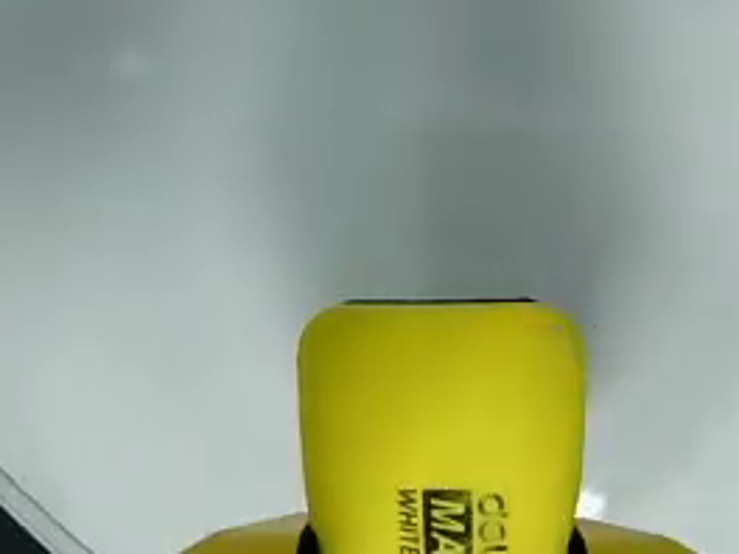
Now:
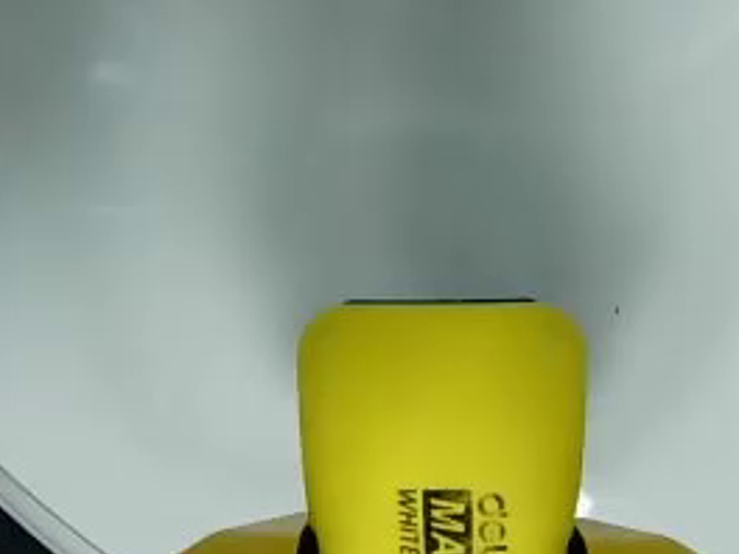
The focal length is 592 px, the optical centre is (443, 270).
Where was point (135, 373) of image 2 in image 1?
[145, 364]
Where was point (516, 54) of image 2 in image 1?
[534, 54]
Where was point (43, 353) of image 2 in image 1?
[53, 341]
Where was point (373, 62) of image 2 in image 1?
[391, 59]
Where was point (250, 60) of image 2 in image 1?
[267, 53]
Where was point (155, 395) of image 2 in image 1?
[164, 386]
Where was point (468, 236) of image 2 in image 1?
[482, 236]
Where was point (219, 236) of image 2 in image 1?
[232, 229]
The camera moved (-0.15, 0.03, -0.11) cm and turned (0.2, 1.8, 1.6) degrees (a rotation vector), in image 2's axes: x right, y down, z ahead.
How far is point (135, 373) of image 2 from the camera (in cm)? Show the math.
Same point in image 1: (145, 364)
Lens distortion: too large to triangulate
Depth ≈ 16.3 cm
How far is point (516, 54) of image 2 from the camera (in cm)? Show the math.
Same point in image 1: (534, 54)
Lens distortion: too large to triangulate
Depth ≈ 15.7 cm
